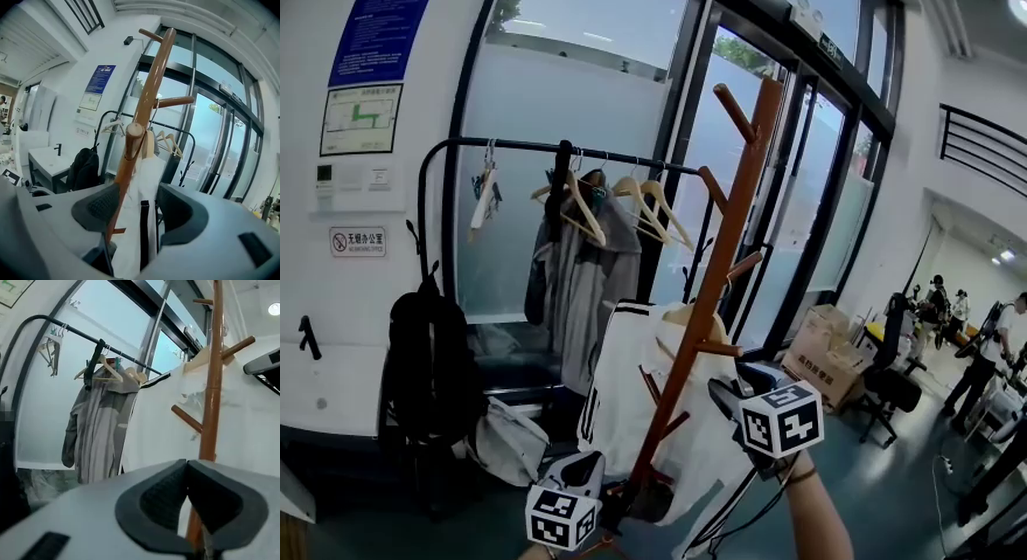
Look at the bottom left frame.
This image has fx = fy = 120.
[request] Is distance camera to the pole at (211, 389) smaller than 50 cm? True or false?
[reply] True
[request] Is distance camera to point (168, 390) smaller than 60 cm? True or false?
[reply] True
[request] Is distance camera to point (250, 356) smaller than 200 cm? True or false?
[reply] False
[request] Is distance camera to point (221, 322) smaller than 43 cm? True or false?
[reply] True
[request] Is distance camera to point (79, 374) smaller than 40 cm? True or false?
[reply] False
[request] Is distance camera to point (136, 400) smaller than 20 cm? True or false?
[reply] False
